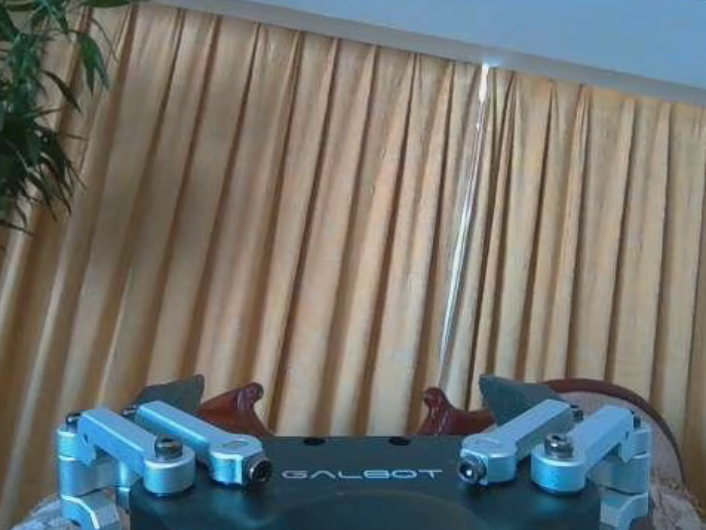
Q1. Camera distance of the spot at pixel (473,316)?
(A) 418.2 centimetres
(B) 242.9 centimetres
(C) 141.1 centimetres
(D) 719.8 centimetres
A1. (B) 242.9 centimetres

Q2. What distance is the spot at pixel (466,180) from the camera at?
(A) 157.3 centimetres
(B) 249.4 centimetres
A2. (B) 249.4 centimetres

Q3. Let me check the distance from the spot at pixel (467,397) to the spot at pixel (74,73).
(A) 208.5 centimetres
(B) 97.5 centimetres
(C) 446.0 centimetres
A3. (A) 208.5 centimetres

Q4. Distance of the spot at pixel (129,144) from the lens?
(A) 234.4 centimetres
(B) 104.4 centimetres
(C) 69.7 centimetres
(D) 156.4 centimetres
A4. (A) 234.4 centimetres

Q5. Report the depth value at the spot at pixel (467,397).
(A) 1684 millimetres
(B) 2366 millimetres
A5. (B) 2366 millimetres

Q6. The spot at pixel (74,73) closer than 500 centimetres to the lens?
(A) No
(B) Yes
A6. (B) Yes

